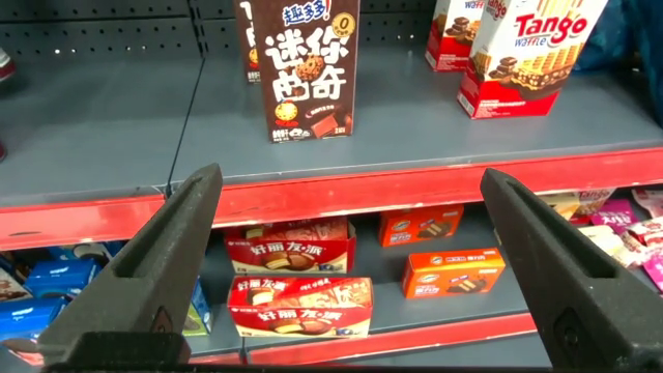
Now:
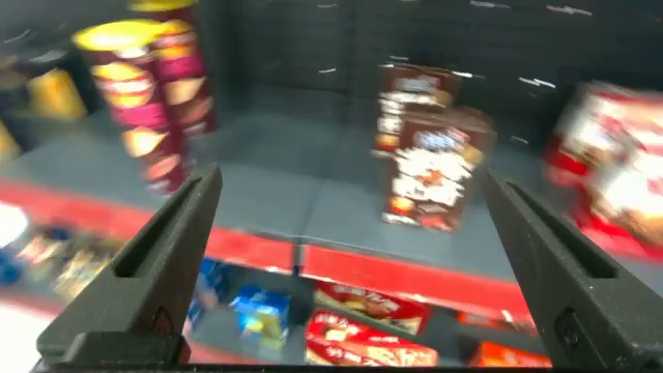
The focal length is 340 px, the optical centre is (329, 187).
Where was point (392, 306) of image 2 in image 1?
[314, 250]
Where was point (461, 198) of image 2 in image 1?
[344, 84]
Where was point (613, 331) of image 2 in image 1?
on the gripper
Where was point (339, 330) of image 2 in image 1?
[264, 291]
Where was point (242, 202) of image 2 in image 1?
[80, 163]
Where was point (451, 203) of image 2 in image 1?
[335, 95]
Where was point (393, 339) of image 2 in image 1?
[323, 281]
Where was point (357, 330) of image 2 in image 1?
[284, 284]
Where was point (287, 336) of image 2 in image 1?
[211, 321]
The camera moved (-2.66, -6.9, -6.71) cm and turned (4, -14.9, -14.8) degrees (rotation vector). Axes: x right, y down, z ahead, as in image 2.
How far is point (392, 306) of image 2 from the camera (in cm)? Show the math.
Same point in image 1: (314, 250)
Lens distortion: small
Without the rotation = (314, 250) rotated by (-4, 14.9, 14.8) degrees = (384, 281)
Parallax in y = 281 - 306 = -25 px
Pixels from centre = 281 - 187 = 94 px
Depth = (focal length × move down - pixels from centre × move ahead) / parallax = (340 × (-6.9) - 94 × (-6.71)) / (-25) = (-2346 - (-630.74)) / (-25) = -1715.26 / (-25) = 68.6 cm
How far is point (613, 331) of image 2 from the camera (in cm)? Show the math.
Same point in image 1: it moves with the camera, so can't triangulate
Depth ≈ 6.4 cm
